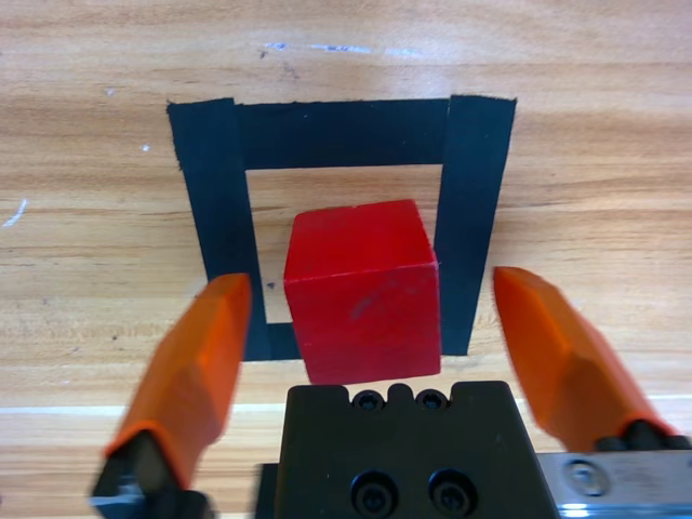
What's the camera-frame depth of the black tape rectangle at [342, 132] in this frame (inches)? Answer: Roughly 5.1 in.
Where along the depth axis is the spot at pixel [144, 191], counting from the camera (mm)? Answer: Roughly 138 mm.
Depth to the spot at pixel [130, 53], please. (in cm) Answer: Roughly 11.6 cm.
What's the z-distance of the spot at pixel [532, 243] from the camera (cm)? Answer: Roughly 15.0 cm.
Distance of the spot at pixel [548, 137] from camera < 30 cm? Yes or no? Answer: Yes.
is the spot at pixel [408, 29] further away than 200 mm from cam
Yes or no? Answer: No.
